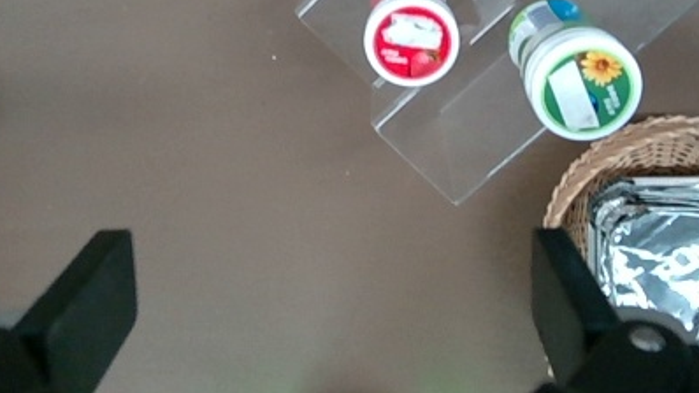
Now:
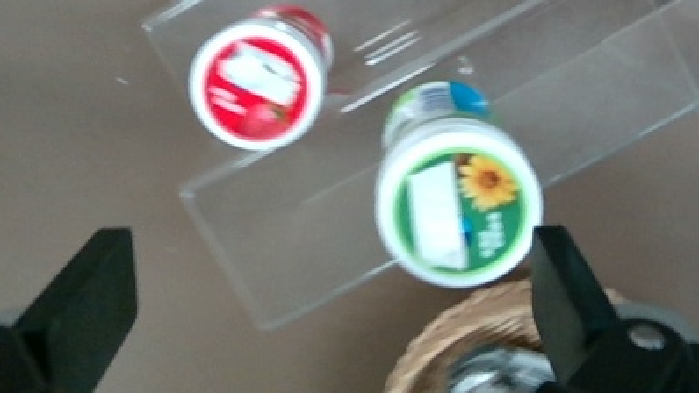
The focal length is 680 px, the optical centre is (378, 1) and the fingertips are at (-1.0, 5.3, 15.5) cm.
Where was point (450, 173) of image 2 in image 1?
[575, 67]
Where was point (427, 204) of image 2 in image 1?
[564, 91]
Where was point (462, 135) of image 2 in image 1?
[576, 41]
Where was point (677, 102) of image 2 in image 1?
out of view
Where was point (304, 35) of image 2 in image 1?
out of view
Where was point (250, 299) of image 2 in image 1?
[439, 188]
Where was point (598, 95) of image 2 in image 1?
out of view
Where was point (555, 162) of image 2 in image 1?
[638, 35]
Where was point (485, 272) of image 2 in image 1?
[614, 124]
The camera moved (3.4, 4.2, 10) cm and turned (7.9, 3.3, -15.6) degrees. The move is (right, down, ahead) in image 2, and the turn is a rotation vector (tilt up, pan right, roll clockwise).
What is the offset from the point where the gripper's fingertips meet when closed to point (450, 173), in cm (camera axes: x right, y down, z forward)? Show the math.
In image 1: (575, 67)
Lens distortion: small
With the camera's turn undone = (575, 67) rotated by (-7.9, -3.3, 15.6) degrees = (501, 207)
Disparity in x = 501 − 450 = 51 px
Pixels from centre = 501 − 378 = 123 px
Depth = (focal length × move right − pixels from centre × move ahead) / disparity = (680 × 3.4 − 123 × 10) / 51 = (2312 − 1230) / 51 = 1082 / 51 = 21.2 cm
Right of the camera = (x − centre x) × depth / focal length = (450 − 378) × 21.2 / 680 = 2.2 cm
Down from the camera = (y − centre y) × depth / focal length = (173 − 1) × 21.2 / 680 = 5.4 cm
Offset = (right, down, depth) − fingertips = (2.2, 5.4, 21.2) − (-1.0, 5.3, 15.5) = (3.2, 0.1, 5.7) cm
Would closing now pinch that exact spot? no
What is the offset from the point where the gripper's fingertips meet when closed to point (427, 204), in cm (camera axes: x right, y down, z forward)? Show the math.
In image 1: (564, 91)
Lens distortion: small
With the camera's turn undone = (564, 91) rotated by (-7.9, -3.3, 15.6) degrees = (484, 229)
Disparity in x = 484 − 427 = 57 px
Pixels from centre = 484 − 378 = 106 px
Depth = (focal length × move right − pixels from centre × move ahead) / disparity = (680 × 3.4 − 106 × 10) / 57 = (2312 − 1060) / 57 = 1252 / 57 = 22.0 cm
Right of the camera = (x − centre x) × depth / focal length = (427 − 378) × 22.0 / 680 = 1.6 cm
Down from the camera = (y − centre y) × depth / focal length = (204 − 1) × 22.0 / 680 = 6.6 cm
Offset = (right, down, depth) − fingertips = (1.6, 6.6, 22.0) − (-1.0, 5.3, 15.5) = (2.6, 1.3, 6.5) cm
Would closing now pinch that exact spot? no
